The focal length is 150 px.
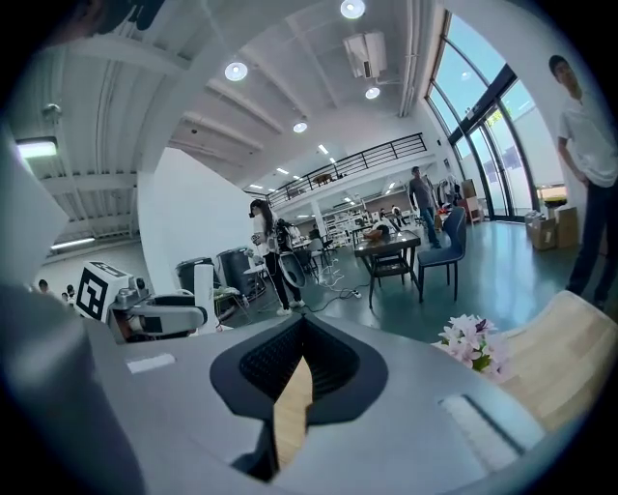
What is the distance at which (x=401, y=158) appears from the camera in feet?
13.97

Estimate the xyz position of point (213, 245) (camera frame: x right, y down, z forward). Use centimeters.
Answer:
(-187.3, 1.9, 263.0)

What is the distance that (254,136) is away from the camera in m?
5.74

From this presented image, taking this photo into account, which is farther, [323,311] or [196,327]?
[323,311]

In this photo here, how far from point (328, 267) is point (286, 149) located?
6.08 meters

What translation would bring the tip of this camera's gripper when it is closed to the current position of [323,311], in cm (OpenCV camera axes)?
(17.9, 73.1, 150.0)

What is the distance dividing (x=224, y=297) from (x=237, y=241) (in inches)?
73.00

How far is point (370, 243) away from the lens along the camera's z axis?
1.49 meters

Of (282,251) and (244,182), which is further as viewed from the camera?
(244,182)

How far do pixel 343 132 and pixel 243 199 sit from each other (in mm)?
4917

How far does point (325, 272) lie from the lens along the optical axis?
10.433 feet

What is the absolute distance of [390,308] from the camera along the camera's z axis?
4.105 feet

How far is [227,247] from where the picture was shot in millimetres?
2920

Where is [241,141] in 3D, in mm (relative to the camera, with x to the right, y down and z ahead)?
(-3016, -4672, 5562)

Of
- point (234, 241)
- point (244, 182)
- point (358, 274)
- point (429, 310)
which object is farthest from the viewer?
point (244, 182)

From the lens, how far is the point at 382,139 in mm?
4703

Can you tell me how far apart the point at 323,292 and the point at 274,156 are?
7.15 metres

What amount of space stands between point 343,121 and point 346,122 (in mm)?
130

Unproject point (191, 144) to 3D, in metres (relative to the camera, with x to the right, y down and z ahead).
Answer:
(-5.040, -4.314, 4.614)

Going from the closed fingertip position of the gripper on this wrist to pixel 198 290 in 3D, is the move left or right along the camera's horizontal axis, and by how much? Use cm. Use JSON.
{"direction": "left", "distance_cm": 13.1}

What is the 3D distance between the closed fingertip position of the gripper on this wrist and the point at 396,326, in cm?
131.1

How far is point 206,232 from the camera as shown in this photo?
2542 millimetres

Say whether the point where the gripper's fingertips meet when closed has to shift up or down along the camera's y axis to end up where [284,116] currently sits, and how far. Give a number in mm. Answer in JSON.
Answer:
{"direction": "up", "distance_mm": 5433}

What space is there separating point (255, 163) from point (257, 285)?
23.171ft

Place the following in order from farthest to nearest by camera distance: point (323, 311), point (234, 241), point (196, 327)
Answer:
point (234, 241)
point (323, 311)
point (196, 327)

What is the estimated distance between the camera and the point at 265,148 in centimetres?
658.3

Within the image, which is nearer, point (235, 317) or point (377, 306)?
point (377, 306)
